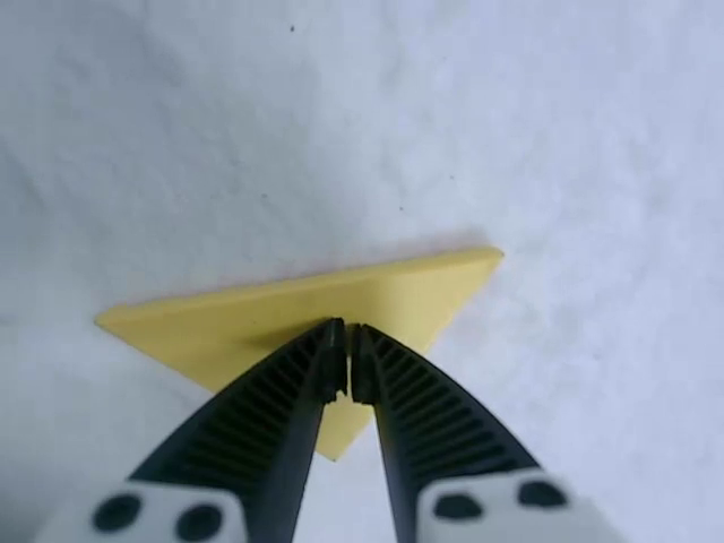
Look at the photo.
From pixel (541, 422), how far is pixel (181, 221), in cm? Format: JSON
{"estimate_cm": 10.9}
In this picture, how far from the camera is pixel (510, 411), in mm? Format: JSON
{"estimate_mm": 142}
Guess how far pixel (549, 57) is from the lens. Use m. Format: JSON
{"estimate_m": 0.118}
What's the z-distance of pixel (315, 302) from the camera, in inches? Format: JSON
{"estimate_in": 5.0}
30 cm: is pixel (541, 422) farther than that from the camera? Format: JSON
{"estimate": false}
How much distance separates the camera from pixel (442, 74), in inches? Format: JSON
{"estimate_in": 4.6}
